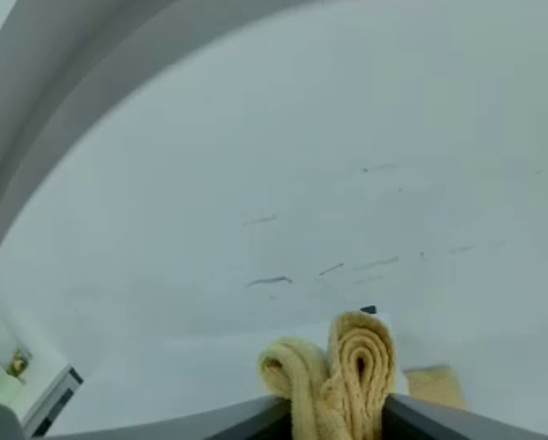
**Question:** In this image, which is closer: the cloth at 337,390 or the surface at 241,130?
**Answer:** The cloth at 337,390

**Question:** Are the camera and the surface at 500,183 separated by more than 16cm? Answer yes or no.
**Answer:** Yes

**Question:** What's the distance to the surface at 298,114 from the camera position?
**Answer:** 30.2cm

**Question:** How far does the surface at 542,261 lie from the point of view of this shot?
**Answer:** 21.3cm

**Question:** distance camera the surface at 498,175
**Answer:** 22.4cm

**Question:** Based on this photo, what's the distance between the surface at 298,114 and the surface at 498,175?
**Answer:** 26.1cm

